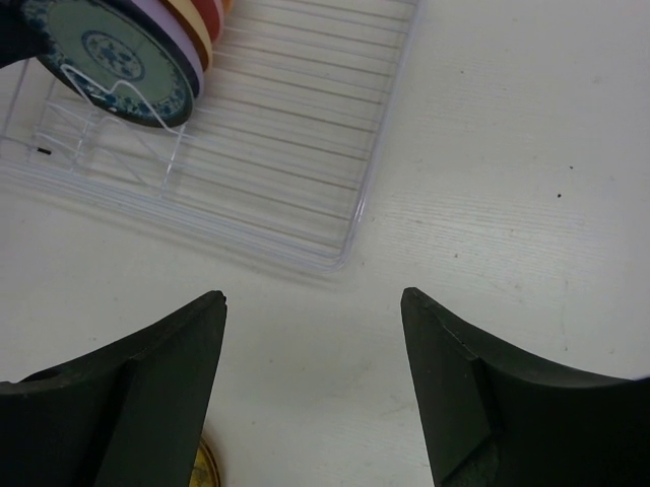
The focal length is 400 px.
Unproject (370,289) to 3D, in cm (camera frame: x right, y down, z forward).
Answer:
(4.0, 4.0, 37.7)

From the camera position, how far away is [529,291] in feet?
1.164

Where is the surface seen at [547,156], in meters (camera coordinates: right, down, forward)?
(0.201, -0.082, 0.362)

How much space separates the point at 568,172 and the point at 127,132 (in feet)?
1.456

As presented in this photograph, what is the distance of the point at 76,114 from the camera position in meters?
0.444

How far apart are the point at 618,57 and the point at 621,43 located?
1.4cm

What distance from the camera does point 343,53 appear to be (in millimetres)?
400

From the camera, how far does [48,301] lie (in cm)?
43.0

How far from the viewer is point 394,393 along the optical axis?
366mm

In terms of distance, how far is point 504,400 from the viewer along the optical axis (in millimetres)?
64

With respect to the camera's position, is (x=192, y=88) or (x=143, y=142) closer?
(x=192, y=88)

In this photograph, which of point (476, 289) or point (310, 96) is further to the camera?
point (310, 96)

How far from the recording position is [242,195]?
0.405 meters

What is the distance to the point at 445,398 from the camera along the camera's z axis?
0.097 meters

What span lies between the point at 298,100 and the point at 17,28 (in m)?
0.235

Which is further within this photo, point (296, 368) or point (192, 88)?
point (296, 368)

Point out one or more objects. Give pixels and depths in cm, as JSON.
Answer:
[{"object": "tabletop", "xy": [508, 203], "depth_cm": 36.4}]

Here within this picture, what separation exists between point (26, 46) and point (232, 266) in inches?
9.84
